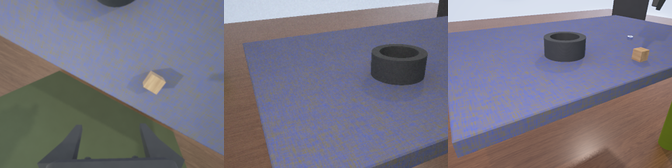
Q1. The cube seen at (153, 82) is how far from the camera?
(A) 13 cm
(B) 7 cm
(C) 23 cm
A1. C

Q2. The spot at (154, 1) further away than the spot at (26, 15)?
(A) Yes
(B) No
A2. B

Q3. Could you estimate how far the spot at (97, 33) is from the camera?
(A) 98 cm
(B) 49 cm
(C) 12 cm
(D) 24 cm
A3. D

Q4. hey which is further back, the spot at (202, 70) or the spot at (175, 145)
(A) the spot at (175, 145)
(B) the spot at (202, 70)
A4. A

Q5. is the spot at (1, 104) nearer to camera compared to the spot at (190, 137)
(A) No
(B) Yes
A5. A

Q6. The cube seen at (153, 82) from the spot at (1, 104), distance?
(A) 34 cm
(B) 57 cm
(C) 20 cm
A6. B

